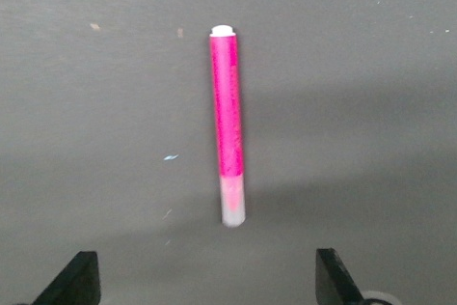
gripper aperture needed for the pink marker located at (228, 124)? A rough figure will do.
Roughly 0.02 m

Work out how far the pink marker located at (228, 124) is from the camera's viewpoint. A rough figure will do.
Roughly 0.25 m

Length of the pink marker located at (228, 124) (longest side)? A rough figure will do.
Roughly 0.14 m

